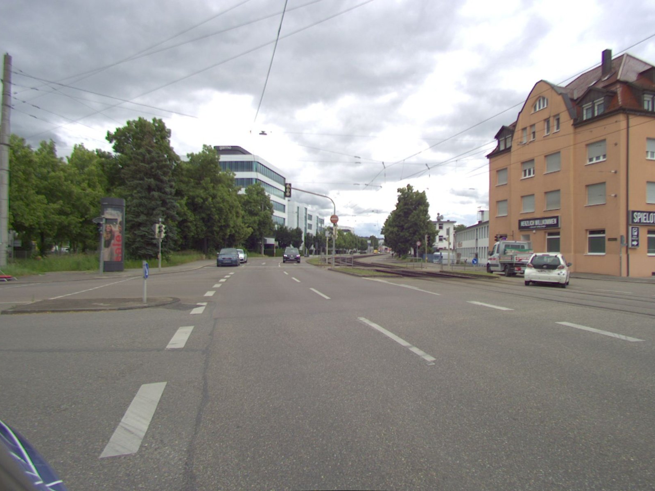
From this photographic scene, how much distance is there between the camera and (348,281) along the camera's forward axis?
15.7 meters

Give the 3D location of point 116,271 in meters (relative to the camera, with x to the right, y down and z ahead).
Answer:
(-14.09, 1.72, 27.95)

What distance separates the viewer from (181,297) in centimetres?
1146

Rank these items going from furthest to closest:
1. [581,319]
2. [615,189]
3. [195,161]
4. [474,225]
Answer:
1. [474,225]
2. [195,161]
3. [615,189]
4. [581,319]

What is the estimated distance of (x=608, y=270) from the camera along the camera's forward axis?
2910 cm

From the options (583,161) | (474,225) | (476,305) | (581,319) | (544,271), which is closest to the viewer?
(581,319)

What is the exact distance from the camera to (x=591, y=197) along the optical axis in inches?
1212

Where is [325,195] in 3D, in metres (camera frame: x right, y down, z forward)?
(-0.13, -3.55, 30.12)

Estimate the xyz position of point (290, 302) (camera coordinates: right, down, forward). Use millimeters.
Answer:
(-879, 1337, 9958)

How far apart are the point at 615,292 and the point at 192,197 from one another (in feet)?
143

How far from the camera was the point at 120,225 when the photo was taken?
28.2 m

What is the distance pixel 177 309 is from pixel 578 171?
33.3 metres

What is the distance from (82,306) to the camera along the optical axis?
9.90 metres

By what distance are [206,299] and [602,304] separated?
9.58m

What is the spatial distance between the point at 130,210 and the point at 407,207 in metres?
47.6

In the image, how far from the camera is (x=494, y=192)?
42015mm

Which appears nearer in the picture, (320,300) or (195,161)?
(320,300)

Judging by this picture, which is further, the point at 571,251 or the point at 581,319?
the point at 571,251

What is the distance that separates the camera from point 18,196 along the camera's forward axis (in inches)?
1643

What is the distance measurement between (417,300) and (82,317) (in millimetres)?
7314

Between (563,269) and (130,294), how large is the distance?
15863 mm

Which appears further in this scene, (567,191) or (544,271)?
(567,191)

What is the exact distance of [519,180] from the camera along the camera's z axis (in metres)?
38.0
